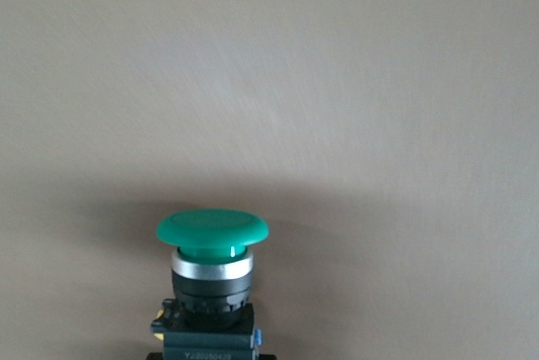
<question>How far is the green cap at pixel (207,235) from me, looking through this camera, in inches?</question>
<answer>5.1 in.</answer>
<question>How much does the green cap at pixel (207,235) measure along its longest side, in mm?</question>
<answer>37 mm.</answer>
